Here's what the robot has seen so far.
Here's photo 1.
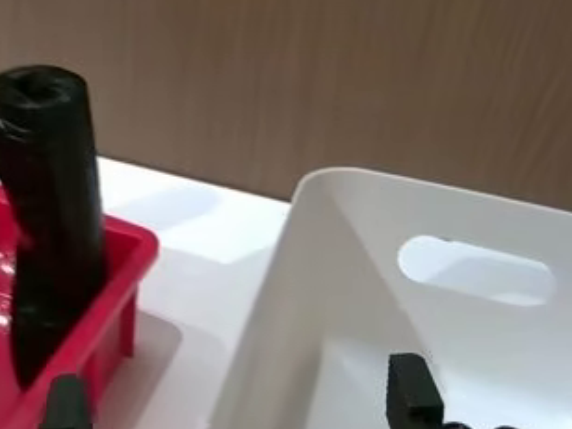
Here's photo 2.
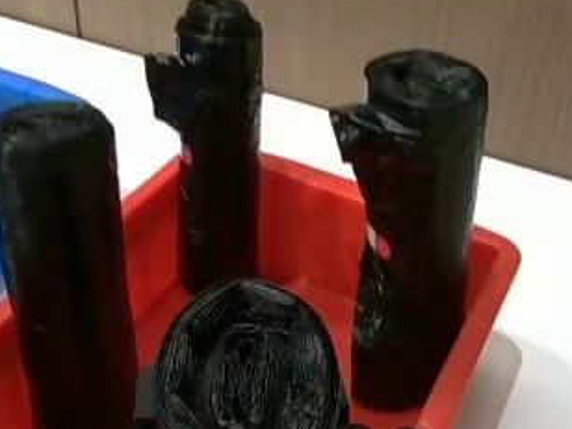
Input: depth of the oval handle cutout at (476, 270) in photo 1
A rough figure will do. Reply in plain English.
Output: By my estimate, the oval handle cutout at (476, 270) in photo 1 is 0.39 m from the camera.
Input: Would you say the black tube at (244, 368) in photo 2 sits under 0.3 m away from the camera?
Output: Yes
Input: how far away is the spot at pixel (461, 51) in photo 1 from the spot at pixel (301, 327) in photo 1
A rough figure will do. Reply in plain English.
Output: Measured point to point, the spot at pixel (301, 327) in photo 1 and the spot at pixel (461, 51) in photo 1 are 0.22 m apart.
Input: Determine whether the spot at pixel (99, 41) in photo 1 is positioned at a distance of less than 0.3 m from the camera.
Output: No
